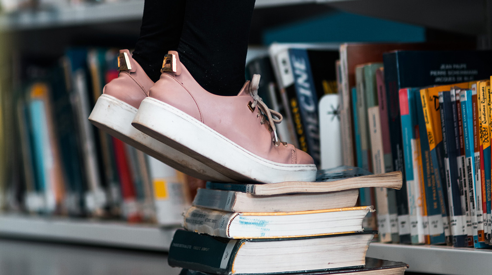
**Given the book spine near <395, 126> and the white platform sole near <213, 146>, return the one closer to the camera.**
the white platform sole

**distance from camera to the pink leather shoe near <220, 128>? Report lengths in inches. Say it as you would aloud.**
thirty-nine inches

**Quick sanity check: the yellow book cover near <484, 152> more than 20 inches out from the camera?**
yep

